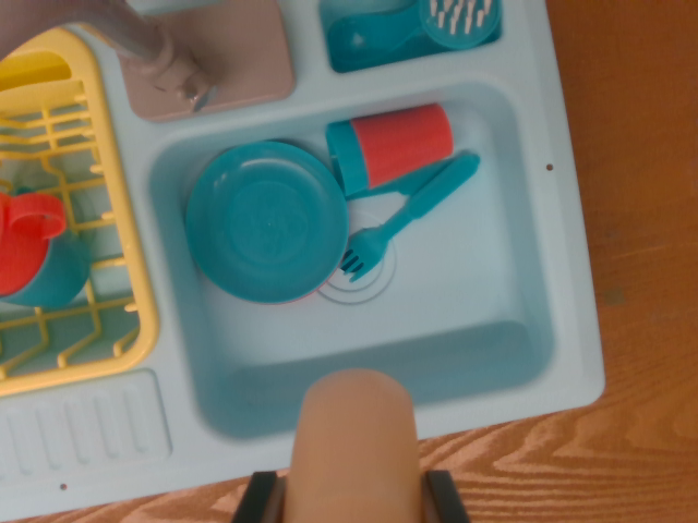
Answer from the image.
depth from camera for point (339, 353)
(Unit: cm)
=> ~42.6 cm
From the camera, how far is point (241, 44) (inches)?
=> ~12.9 in
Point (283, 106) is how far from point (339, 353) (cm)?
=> ~16.2 cm
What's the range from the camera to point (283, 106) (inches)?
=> ~13.7 in
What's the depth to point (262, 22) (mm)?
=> ~328 mm
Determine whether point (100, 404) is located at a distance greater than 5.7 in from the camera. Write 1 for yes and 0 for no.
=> 1
